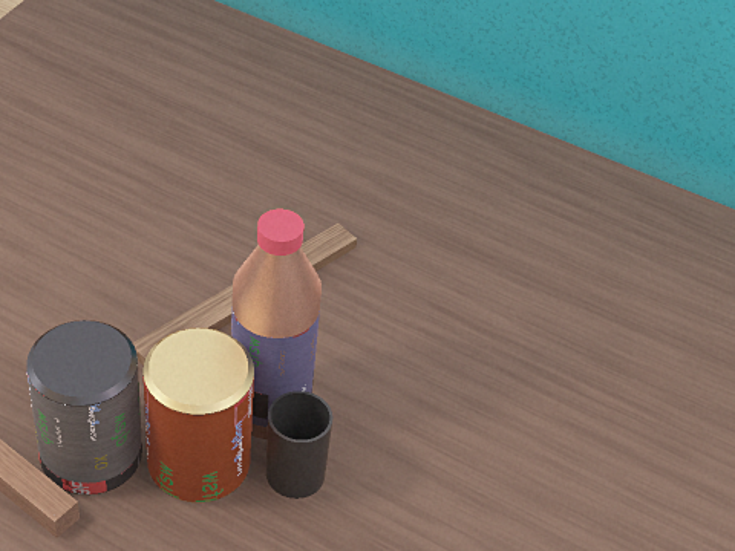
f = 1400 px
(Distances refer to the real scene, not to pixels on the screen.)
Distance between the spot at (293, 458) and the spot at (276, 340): 0.083 m
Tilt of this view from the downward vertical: 44 degrees
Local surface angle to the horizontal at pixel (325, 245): 1 degree
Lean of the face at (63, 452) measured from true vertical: 0 degrees
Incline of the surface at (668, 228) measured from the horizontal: 0 degrees
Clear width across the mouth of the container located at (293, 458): 0.040 m
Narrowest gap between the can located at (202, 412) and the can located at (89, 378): 0.004 m
